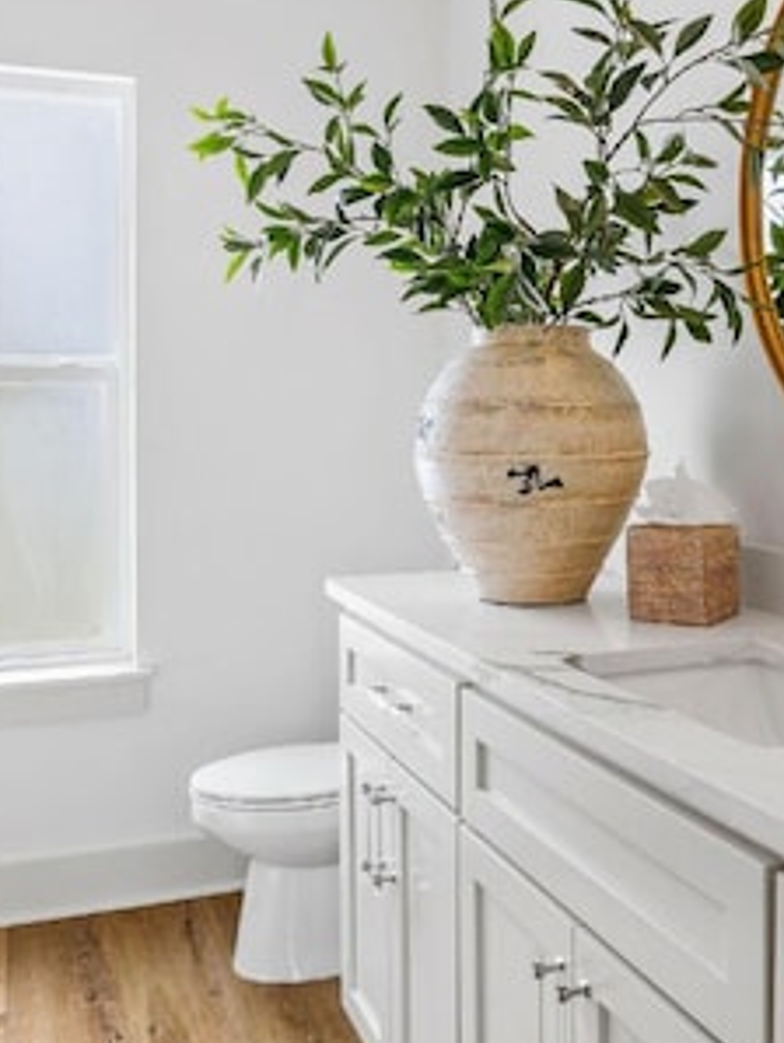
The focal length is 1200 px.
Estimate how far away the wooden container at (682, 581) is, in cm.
173.3
